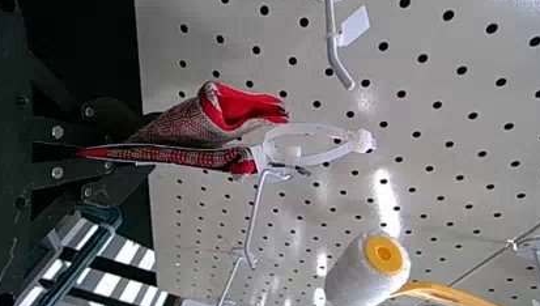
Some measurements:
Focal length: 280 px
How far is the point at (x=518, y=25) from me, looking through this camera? 17.8 cm
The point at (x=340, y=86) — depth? 22.5 cm
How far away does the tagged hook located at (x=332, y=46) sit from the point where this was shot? 12.3 cm
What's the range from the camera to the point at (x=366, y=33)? 19.7 cm
